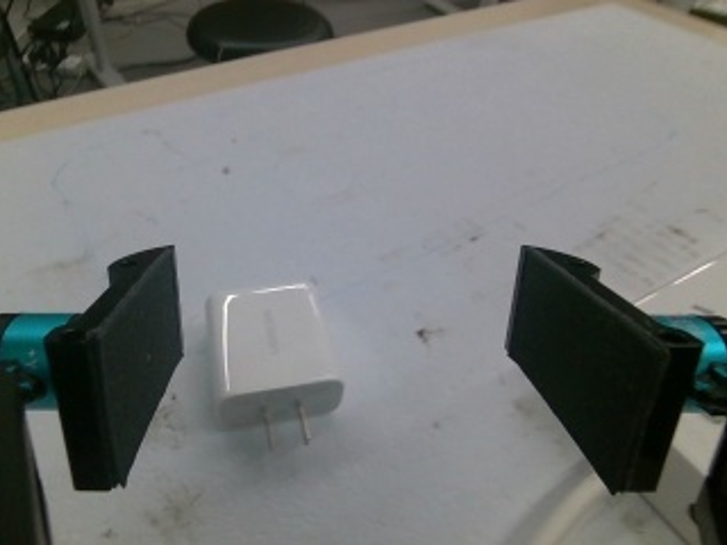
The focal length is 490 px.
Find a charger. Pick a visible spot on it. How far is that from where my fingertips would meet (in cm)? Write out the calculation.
Where the fingertips would meet: pixel (347, 299), depth ~ 11.2 cm
Charger: pixel (273, 350), depth ~ 18.2 cm
Forward = object depth - fingertip depth = 18.2 - 11.2 = 7.0 cm
Right of the fingertips ~ -2.1 cm
Down from the fingertips ~ 2.3 cm
Distance = sqrt(forward**2 + right**2 + down**2) = sqrt(7.0**2 + (-2.1)**2 + 2.3**2) = 7.7 cm
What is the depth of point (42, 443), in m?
0.181
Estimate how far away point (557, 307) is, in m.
0.087
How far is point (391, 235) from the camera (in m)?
0.268
